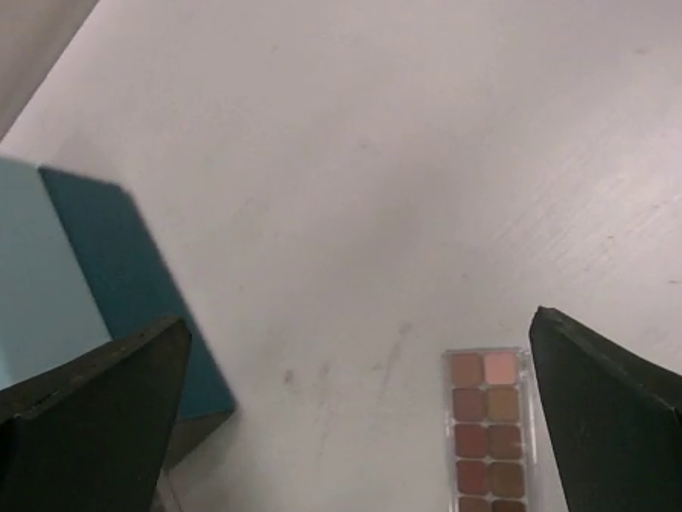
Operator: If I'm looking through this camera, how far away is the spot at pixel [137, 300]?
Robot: Around 450 mm.
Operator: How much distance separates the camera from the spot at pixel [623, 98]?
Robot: About 334 mm from the camera.
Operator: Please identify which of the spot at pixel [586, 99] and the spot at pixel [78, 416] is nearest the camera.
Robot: That's the spot at pixel [78, 416].
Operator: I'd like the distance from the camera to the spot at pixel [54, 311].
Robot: It's 385 mm away.
